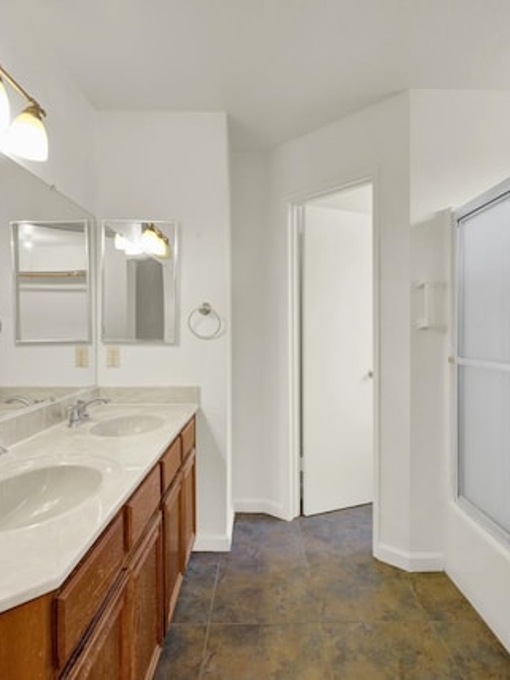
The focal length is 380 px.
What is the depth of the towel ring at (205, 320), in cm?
214.1
